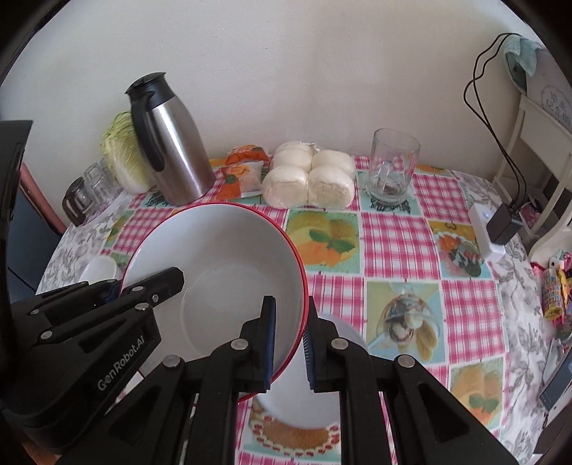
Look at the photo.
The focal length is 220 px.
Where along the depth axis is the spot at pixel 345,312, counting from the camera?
Roughly 26.1 cm from the viewpoint.

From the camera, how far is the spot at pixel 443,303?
That's 24.2 cm.

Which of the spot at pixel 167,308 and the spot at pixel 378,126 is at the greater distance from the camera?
The farther one is the spot at pixel 378,126.

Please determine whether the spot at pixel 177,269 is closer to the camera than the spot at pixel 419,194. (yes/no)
Yes

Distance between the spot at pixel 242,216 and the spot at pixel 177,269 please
The distance is about 6.5 cm.

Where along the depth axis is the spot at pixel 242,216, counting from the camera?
It's 12.8 cm away.

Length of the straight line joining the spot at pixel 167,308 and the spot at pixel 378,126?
It comes to 51.7 cm.

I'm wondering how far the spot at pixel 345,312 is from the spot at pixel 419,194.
I get 28.7 cm.

